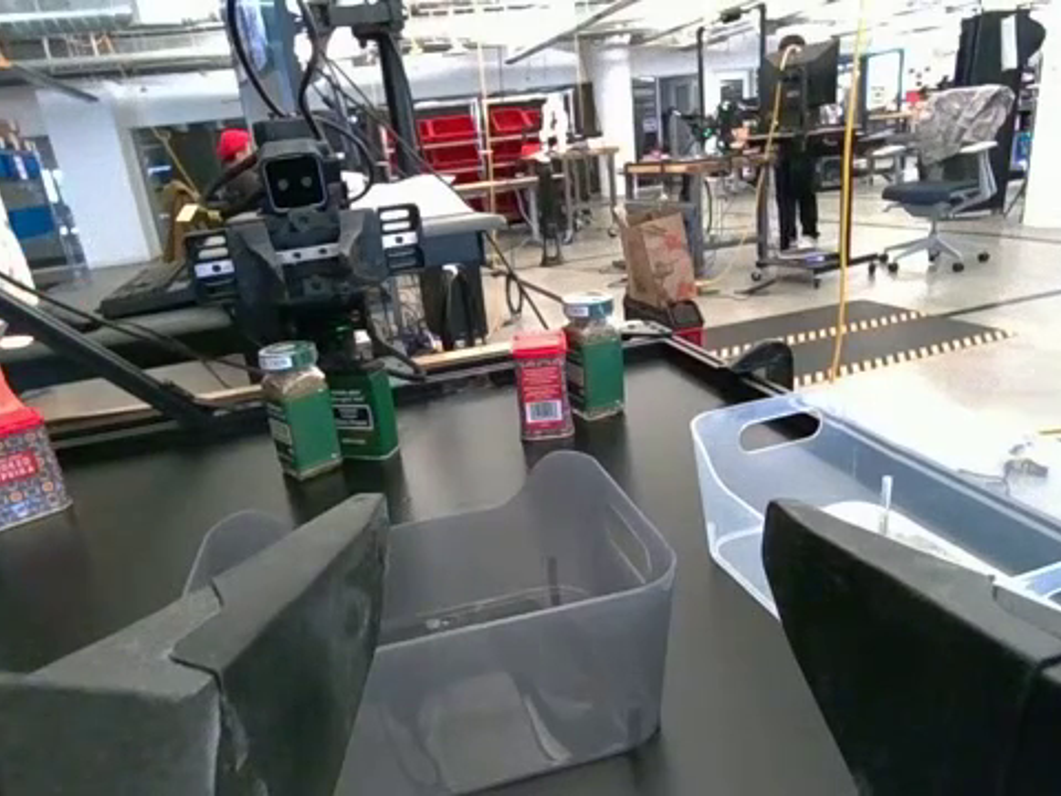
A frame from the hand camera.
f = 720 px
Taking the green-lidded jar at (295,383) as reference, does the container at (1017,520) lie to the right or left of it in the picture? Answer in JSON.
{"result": "right"}
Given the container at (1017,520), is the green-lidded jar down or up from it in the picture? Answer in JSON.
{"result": "up"}
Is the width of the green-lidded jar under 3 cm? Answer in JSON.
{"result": false}
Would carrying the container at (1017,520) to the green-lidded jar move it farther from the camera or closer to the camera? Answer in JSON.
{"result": "farther"}
